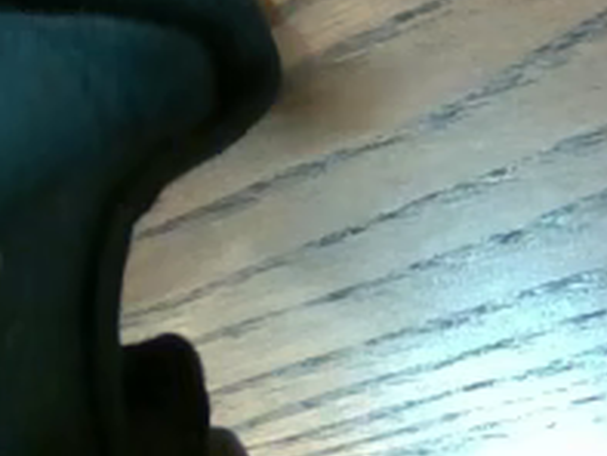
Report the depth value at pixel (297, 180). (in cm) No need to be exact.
13 cm.
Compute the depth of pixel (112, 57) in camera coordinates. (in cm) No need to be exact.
12 cm.
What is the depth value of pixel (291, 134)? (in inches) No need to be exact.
5 in.
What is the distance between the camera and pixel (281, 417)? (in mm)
151 mm.
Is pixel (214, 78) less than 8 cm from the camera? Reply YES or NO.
NO.
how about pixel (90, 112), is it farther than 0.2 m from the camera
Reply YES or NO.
NO.
